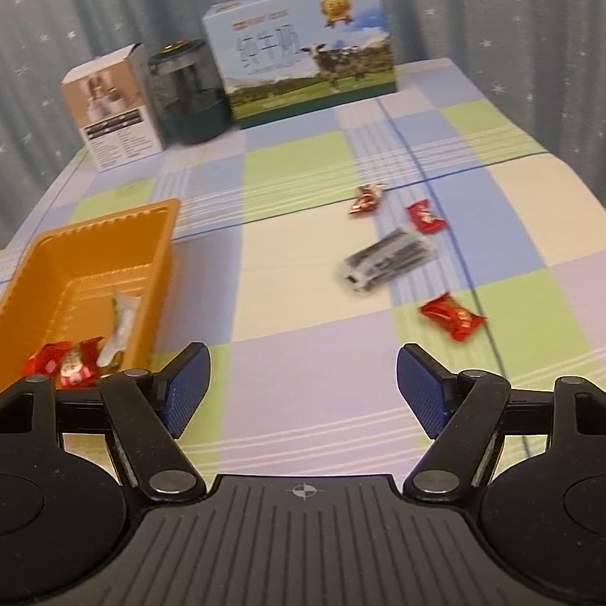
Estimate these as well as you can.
Would tapping the red candy near <451, 316> from the right move it closer to the middle of the image? -> yes
To get the red candy near <451, 316> more centred, should the arm rotate the camera a bit left? -> no
